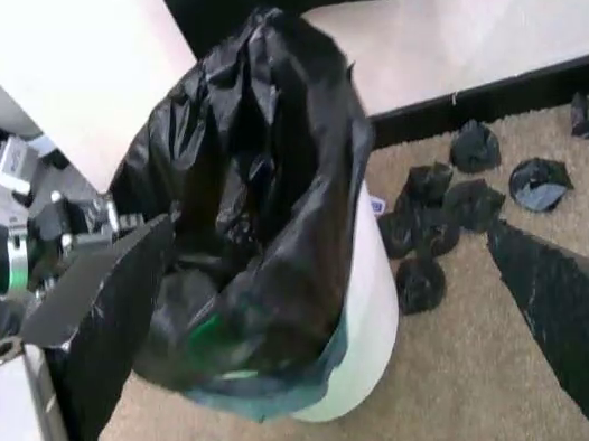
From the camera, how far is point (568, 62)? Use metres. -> ~0.476 m
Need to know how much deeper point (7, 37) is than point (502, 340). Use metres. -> ~0.215 m
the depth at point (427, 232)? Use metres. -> ~0.512 m
